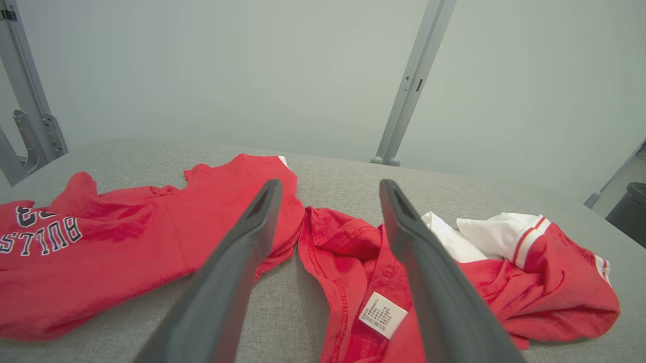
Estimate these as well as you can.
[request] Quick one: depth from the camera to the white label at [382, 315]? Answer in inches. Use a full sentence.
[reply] Seen from the camera, the white label at [382, 315] lies at a depth of 7.9 in.
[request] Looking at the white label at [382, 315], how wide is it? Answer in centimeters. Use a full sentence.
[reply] In reality, the white label at [382, 315] is 3.1 cm wide.
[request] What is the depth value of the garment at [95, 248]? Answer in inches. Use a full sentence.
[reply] The estimated depth of the garment at [95, 248] from the camera is 8.1 in.
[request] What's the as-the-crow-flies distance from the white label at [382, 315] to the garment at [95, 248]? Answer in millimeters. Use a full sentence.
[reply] The garment at [95, 248] lies at a distance from the white label at [382, 315] of about 252 mm.
